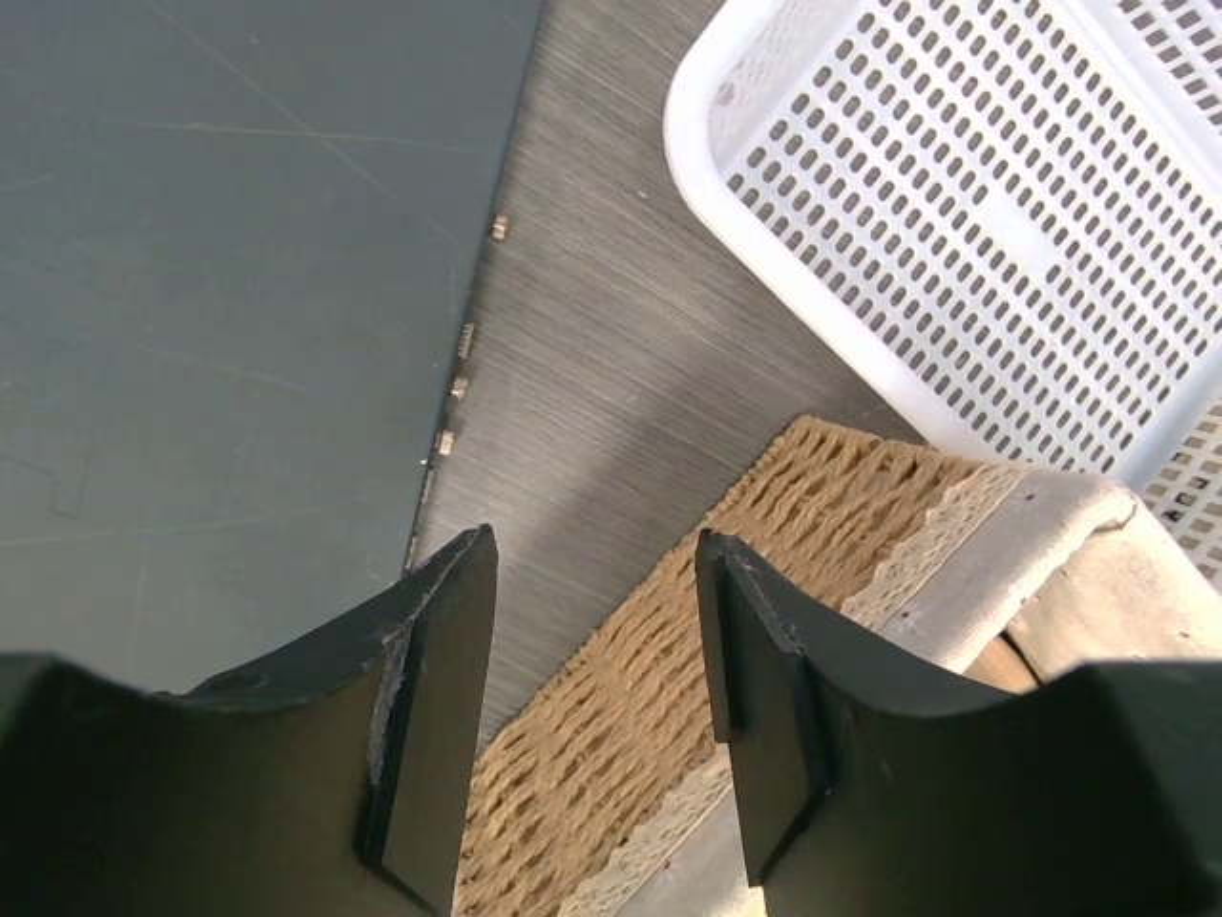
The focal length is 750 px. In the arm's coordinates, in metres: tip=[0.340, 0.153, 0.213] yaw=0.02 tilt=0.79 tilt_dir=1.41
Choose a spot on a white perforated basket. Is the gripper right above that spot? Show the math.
White perforated basket: pixel (974, 186)
Spot straight below the gripper: (531, 454)
Offset right in the picture ≈ 0.213 m
Offset up in the picture ≈ 0.129 m
Picture right, in the arm's axes = (cos(yaw), sin(yaw)) = (cos(0.02), sin(0.02)) = (1.000, 0.020)
Picture up, in the arm's axes = (-sin(yaw), cos(yaw)) = (-0.020, 1.000)
Move = offset right × picture right + offset up × picture up = 0.213 × (1.000, 0.020) + 0.129 × (-0.020, 1.000) = (0.210, 0.133) m
Target = tip + move = (0.340, 0.153) + (0.210, 0.133) = (0.550, 0.286) m
Distance to move = √(0.210² + 0.133²) = 0.249 m
Lined up (within 0.02 m)? 0.249 ≥ 0.02, so no
